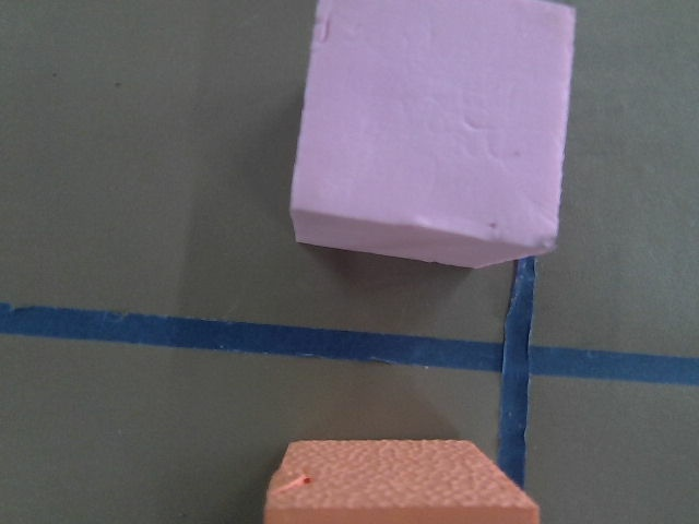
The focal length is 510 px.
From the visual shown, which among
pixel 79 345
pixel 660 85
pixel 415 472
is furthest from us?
pixel 660 85

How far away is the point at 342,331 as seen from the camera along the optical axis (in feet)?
0.553

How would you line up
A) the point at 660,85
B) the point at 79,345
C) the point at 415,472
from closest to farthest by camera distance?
the point at 415,472, the point at 79,345, the point at 660,85

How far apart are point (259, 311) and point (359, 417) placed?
0.048 meters

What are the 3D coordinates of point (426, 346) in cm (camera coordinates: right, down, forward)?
(2.6, 2.7, 17.1)

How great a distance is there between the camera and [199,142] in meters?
0.170

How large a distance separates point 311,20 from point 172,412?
14.0cm

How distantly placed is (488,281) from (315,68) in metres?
0.095

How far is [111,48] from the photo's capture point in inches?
6.71

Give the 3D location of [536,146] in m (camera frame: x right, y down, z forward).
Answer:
(0.044, -0.028, 0.119)

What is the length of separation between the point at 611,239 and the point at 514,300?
0.138 ft

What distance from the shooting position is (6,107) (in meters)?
0.165

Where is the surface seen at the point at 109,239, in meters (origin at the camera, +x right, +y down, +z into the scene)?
(-0.078, -0.008, 0.165)

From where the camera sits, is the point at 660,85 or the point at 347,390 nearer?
the point at 347,390

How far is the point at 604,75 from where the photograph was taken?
0.186 meters

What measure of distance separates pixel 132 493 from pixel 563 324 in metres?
0.151

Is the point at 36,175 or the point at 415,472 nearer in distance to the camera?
the point at 415,472

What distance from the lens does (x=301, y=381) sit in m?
0.166

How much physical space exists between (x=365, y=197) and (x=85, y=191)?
0.339ft

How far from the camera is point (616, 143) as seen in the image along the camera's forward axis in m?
0.184

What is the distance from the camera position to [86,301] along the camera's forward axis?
162mm

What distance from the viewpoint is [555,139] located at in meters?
0.119
